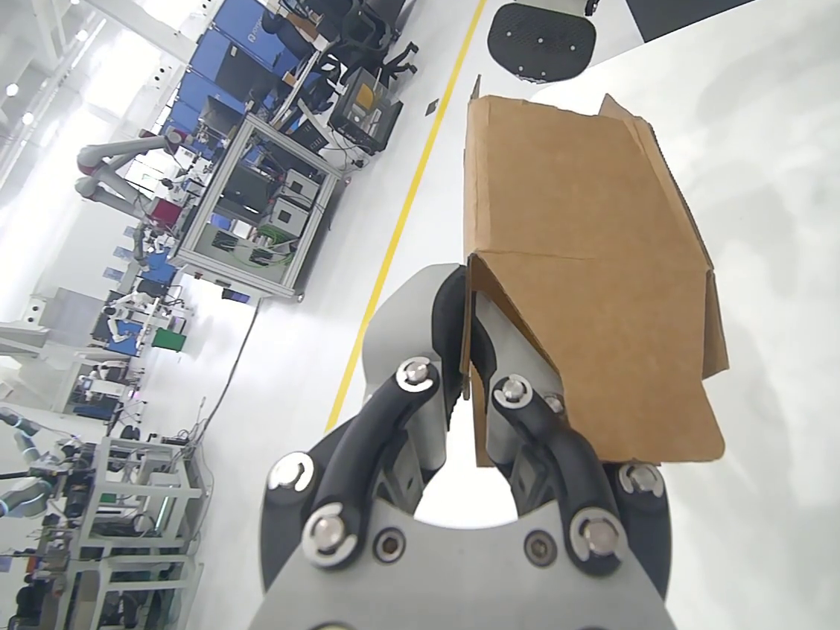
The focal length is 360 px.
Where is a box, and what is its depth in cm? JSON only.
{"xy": [581, 234], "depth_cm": 11.5}
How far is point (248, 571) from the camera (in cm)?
205.8
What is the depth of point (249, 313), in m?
3.753
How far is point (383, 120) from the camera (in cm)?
285.5
